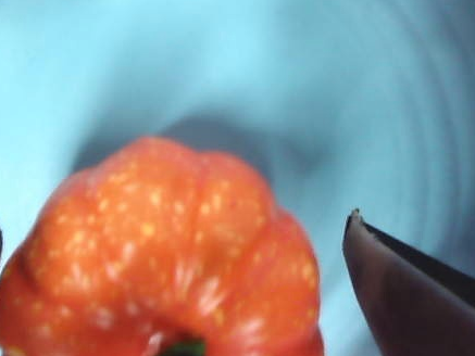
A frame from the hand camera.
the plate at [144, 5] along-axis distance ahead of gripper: 4.6 cm
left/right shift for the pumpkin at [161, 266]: 0.3 cm to the left
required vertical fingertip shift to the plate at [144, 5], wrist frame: 5.4 cm up
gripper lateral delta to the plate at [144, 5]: 1.0 cm to the left
